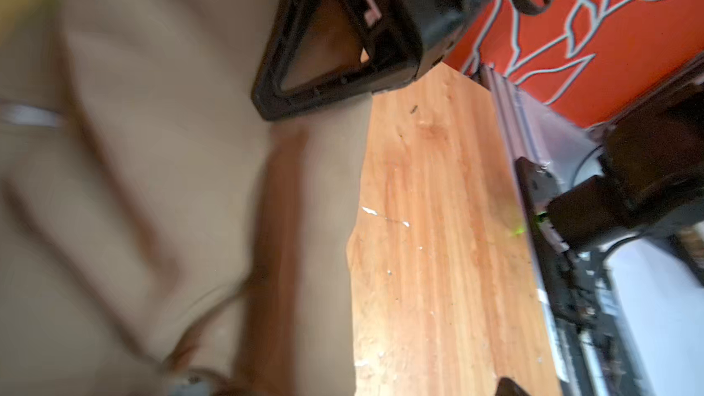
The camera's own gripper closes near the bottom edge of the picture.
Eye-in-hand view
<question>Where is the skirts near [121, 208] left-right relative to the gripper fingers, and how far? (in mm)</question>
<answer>left by 89 mm</answer>
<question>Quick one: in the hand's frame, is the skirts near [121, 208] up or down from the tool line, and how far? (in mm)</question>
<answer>up by 47 mm</answer>
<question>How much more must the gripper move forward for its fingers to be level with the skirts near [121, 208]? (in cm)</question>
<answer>around 3.8 cm</answer>
